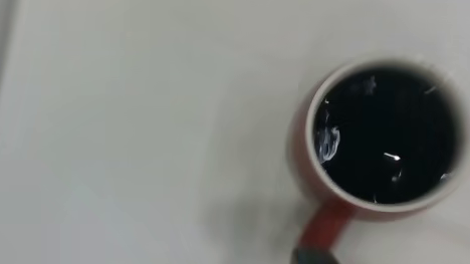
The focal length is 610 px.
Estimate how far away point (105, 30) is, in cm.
43.2
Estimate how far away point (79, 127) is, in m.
0.431
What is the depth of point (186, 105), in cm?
41.7
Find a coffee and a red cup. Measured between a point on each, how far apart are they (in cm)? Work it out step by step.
Coffee: at (387, 134), depth ≈ 33.2 cm
Red cup: at (340, 206), depth ≈ 34.0 cm
Gap in the image plane ≈ 4.6 cm
Depth gap = 34.0 − 33.2 = 0.8 cm
Total distance = √(gap in the image plane² + depth gap²) = √(4.6² + 0.8²) = 4.7 cm
